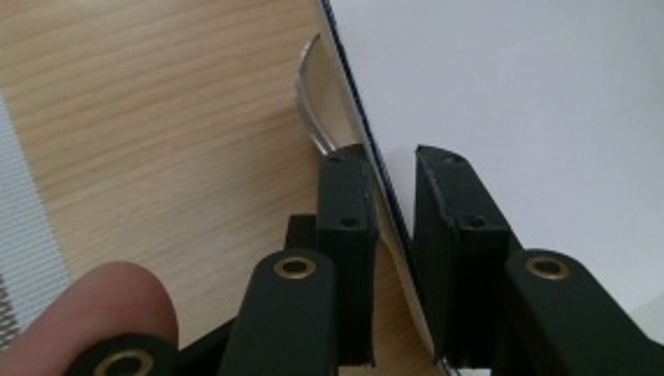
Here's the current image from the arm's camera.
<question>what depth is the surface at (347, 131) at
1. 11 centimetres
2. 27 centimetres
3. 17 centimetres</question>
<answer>3</answer>
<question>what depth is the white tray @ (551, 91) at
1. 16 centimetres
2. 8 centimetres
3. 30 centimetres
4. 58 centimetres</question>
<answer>1</answer>
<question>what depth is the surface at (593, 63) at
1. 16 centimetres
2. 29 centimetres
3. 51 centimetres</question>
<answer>1</answer>
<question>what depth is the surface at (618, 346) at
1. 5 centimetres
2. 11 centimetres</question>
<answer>1</answer>
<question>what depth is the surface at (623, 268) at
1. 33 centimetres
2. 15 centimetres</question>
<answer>2</answer>
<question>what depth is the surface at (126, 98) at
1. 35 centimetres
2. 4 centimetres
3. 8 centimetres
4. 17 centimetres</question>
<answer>4</answer>
